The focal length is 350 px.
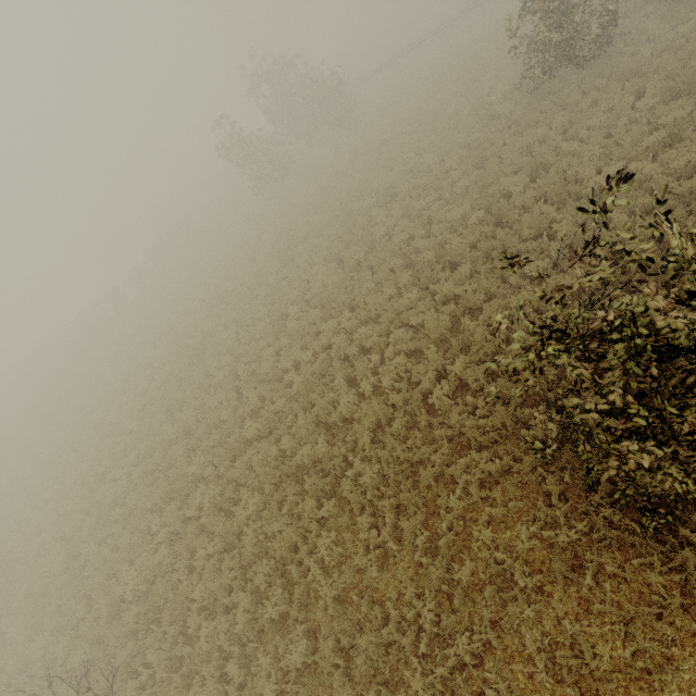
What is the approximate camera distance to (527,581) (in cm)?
545

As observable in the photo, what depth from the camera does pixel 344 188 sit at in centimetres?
1936

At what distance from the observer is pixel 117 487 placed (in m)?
12.4

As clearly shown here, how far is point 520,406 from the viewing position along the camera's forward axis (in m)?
7.37

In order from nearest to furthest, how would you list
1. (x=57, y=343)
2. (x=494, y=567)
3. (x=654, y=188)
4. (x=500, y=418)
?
(x=494, y=567)
(x=500, y=418)
(x=654, y=188)
(x=57, y=343)

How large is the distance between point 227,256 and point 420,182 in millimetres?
13867

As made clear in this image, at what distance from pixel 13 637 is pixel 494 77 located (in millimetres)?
30042

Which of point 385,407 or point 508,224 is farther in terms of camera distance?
point 508,224

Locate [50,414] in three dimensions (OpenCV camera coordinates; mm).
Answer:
(-19284, 4336, 22562)

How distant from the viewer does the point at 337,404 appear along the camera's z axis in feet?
31.1

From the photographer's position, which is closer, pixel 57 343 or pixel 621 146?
pixel 621 146

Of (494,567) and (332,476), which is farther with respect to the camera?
(332,476)

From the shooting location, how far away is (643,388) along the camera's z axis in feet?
11.2

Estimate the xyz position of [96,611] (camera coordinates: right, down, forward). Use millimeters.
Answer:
(-7280, 7625, 10062)

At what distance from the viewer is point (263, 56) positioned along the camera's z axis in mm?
22859

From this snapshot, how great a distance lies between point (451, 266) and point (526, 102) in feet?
28.5

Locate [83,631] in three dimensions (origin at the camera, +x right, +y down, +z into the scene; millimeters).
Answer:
(-7425, 7943, 9758)

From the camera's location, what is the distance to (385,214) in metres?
15.1

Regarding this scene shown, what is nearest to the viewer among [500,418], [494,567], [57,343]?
[494,567]

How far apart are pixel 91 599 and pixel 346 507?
9086 mm

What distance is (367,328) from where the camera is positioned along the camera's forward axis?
418 inches
